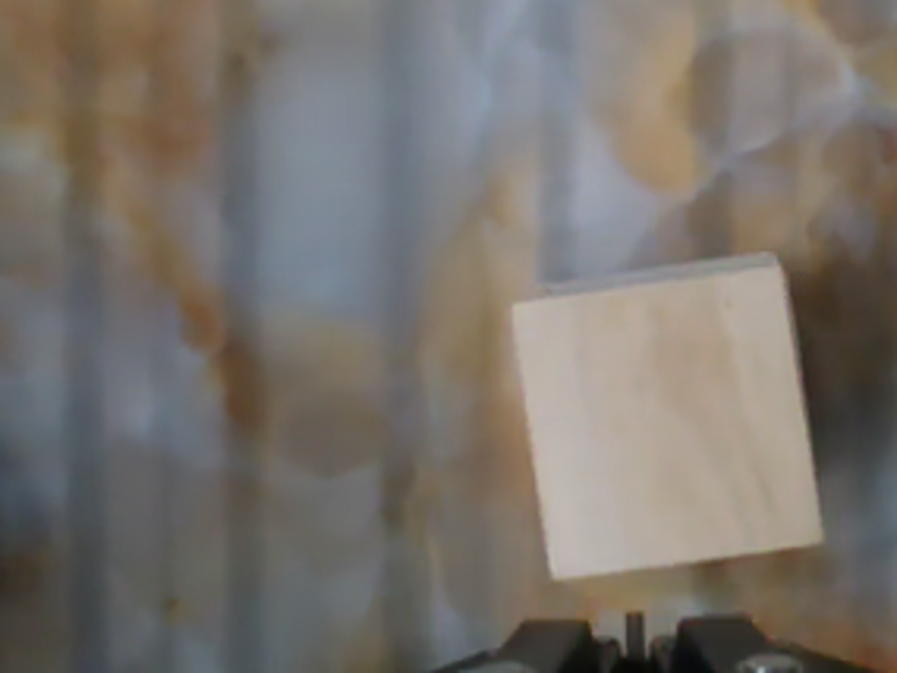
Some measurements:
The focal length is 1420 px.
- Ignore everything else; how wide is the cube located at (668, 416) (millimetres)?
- Somewhere near 59mm.
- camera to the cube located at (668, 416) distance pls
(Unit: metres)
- I'd estimate 0.300m.
